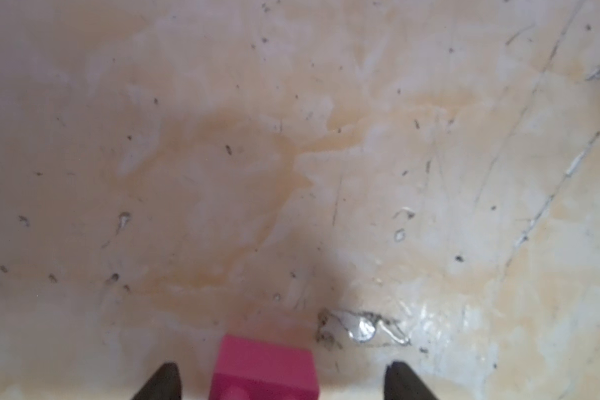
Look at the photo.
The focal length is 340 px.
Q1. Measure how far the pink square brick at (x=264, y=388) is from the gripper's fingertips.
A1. I'd put it at 0.5 cm.

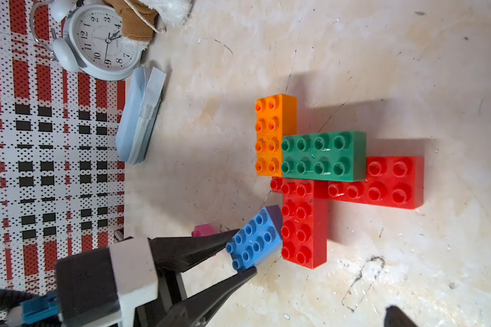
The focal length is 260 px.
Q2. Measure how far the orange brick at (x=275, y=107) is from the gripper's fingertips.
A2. I'd put it at 15.1 cm.

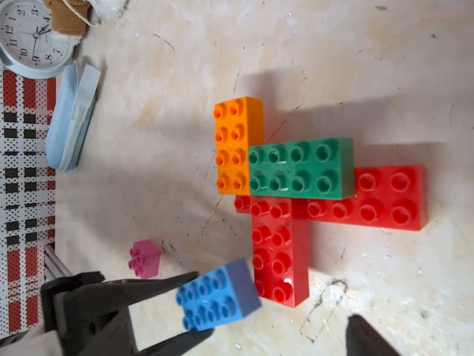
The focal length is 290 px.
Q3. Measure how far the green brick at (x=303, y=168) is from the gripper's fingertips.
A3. I'd put it at 9.5 cm.

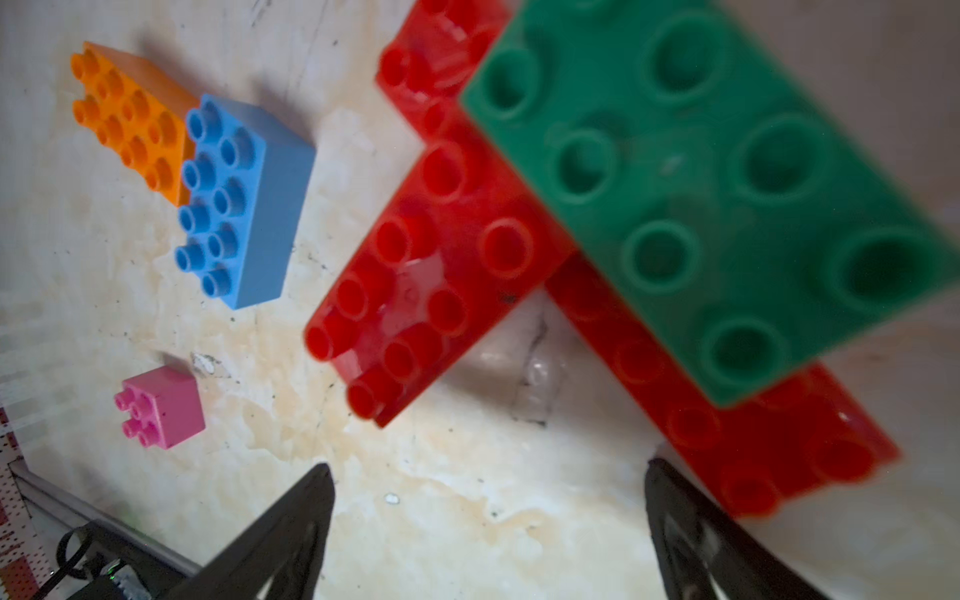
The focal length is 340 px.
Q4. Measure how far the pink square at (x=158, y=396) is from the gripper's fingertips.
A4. I'd put it at 18.9 cm.

